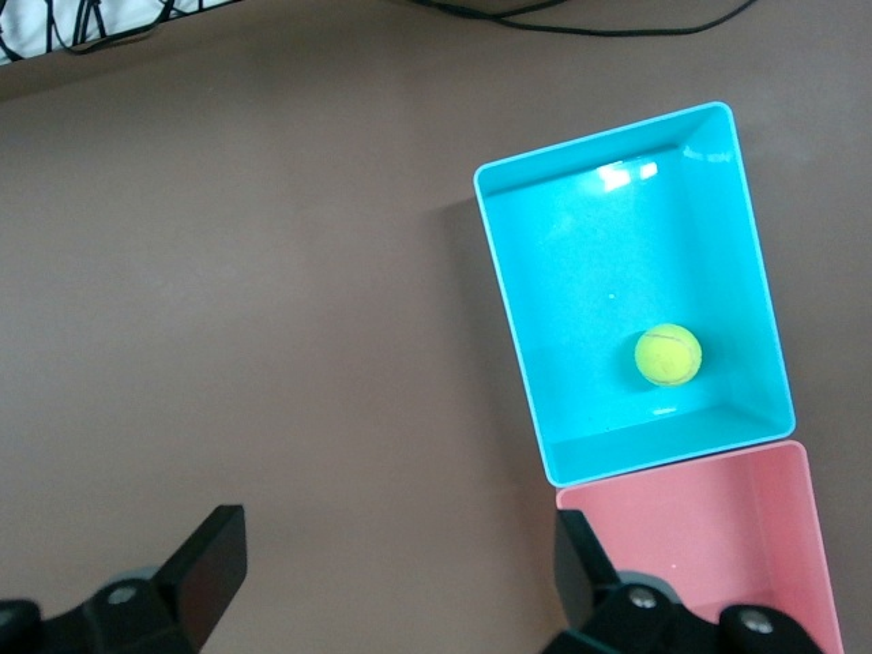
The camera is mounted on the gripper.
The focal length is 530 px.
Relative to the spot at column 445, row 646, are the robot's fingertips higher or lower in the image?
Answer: The robot's fingertips are higher in the image.
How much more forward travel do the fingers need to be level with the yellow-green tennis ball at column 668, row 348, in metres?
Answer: I'd say 0.373 m.
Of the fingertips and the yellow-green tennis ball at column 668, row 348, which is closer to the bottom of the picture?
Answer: The fingertips are nearer the bottom of the picture than the yellow-green tennis ball at column 668, row 348.
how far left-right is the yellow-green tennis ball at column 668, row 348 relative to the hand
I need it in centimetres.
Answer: I'd say 24.8 cm to the right.
